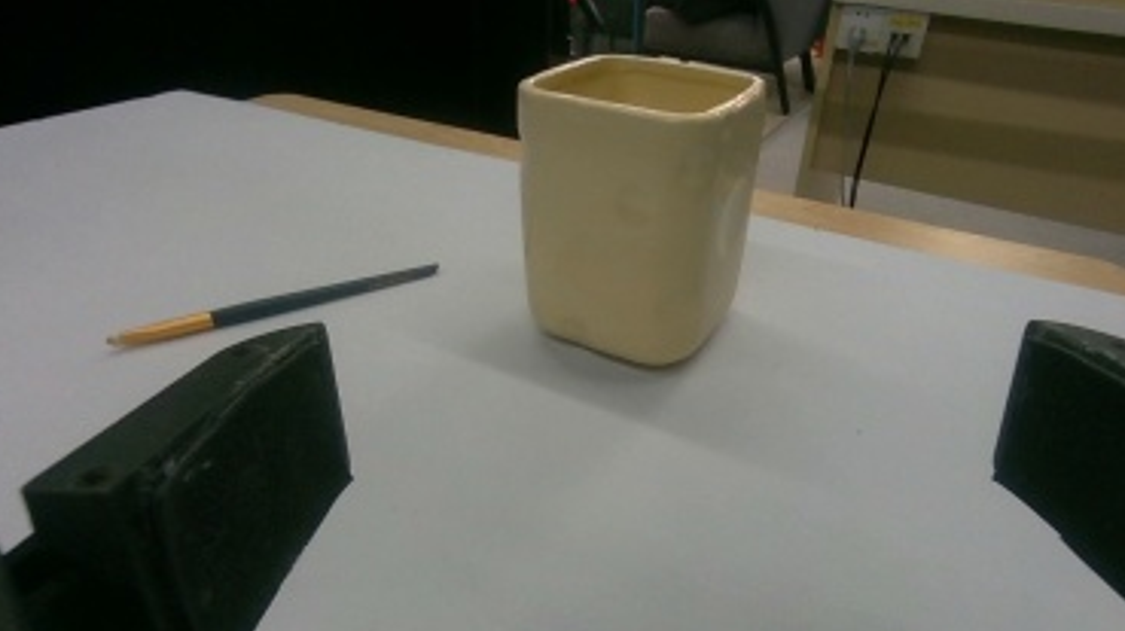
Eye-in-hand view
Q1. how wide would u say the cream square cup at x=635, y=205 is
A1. 3.8 inches.

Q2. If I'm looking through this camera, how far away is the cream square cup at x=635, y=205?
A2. 9.6 inches.

